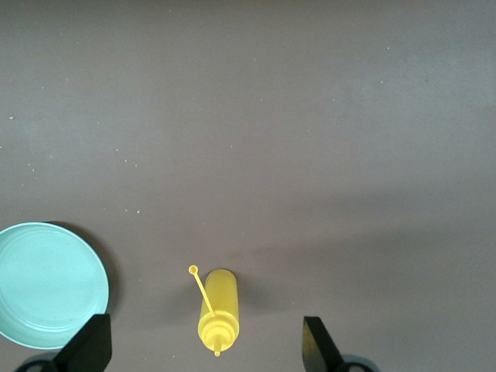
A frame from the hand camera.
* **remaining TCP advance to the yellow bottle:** 0.199m
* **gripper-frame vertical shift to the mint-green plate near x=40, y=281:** 0.097m down
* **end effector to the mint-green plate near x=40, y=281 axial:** 0.329m
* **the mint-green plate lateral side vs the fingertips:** left
